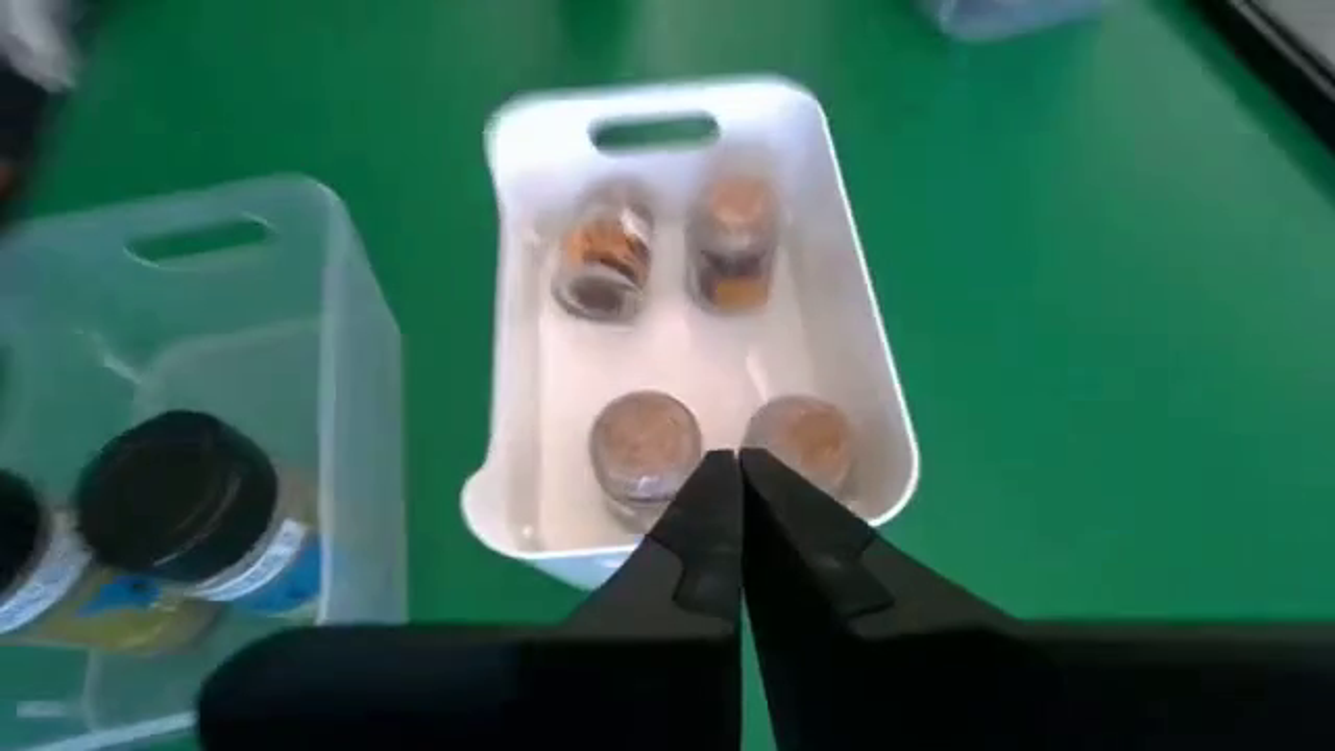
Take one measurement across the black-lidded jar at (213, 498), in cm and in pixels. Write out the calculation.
True size ≈ 4.3 cm
Endpoints: (178, 589), (239, 434)
Size in the image = √((239 - 178)² + (589 - 434)²) = 167 px
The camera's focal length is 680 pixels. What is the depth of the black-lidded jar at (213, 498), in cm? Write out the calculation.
Distance from the camera = focal length · true size / size in the image = 680 · 4.3 / 167 = 17.5 cm
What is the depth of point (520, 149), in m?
0.292
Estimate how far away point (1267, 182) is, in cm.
35.0
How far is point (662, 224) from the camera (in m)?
0.334
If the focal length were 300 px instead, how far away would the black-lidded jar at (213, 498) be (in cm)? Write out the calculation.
Distance from the camera = focal length · true size / size in the image = 300 · 4.3 / 167 = 7.7 cm
